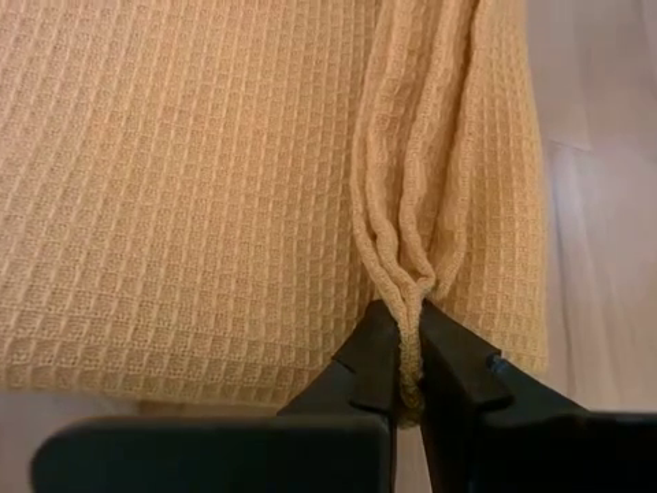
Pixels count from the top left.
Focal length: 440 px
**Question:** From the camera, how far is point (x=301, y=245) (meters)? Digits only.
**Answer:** 0.116

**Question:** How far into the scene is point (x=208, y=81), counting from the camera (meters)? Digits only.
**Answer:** 0.126

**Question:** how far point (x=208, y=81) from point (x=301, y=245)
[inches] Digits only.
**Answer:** 2.1

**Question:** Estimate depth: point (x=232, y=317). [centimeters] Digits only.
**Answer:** 10.5

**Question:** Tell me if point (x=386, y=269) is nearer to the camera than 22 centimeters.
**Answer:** Yes

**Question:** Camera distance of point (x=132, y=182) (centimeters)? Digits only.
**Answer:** 11.0

